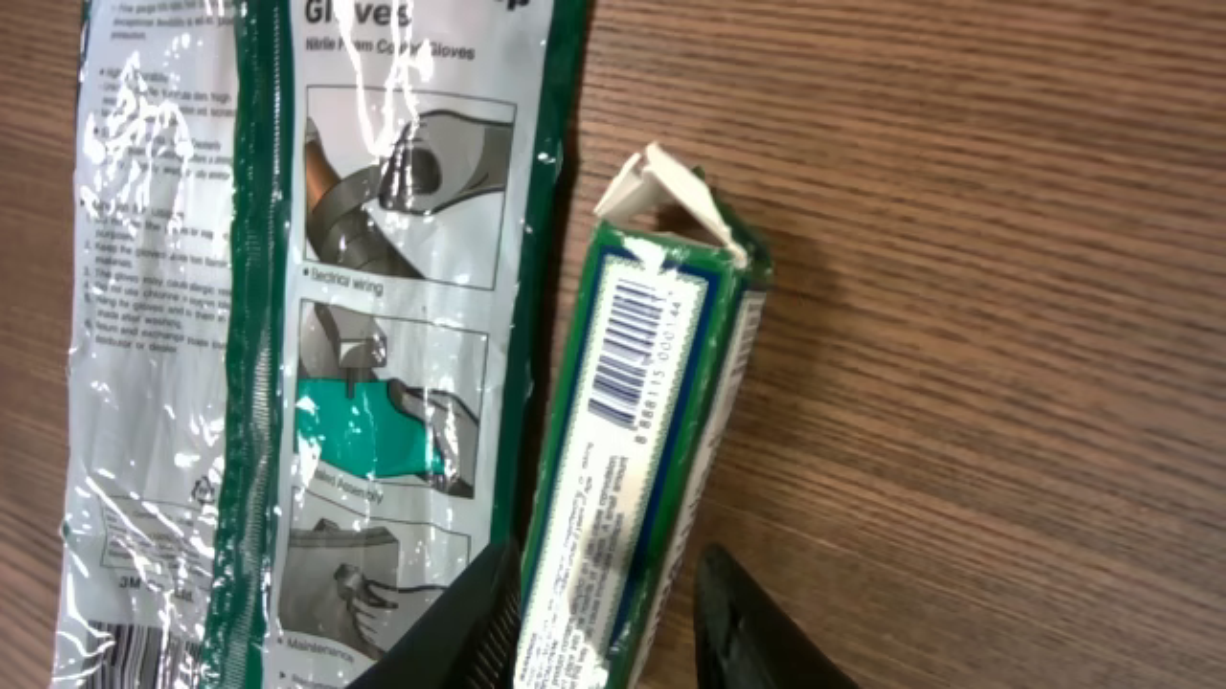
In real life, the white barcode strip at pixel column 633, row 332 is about 23 mm long.
